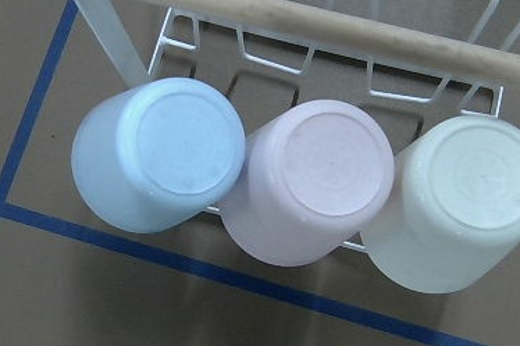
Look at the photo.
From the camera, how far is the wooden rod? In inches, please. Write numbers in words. ten inches
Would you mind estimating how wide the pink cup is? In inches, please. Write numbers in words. two inches
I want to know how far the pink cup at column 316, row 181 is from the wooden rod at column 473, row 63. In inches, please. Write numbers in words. three inches
